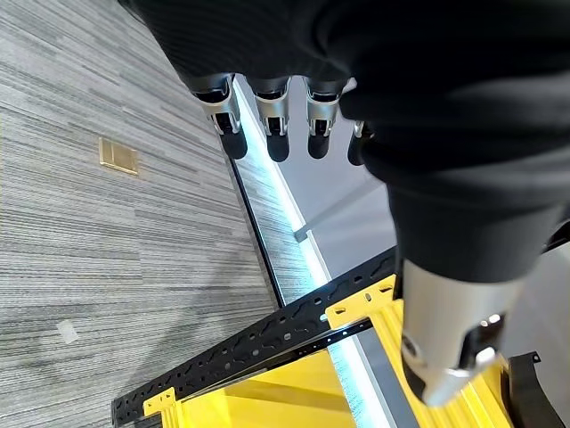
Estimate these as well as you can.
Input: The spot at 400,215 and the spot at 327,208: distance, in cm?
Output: Straight line: 136 centimetres.
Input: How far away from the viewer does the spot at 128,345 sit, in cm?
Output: Maybe 64 centimetres.
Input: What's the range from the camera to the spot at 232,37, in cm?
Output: Somewhere near 7 centimetres.
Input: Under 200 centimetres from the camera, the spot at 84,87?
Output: yes
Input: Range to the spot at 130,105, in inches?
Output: It's about 41 inches away.
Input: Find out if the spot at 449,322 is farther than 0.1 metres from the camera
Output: no
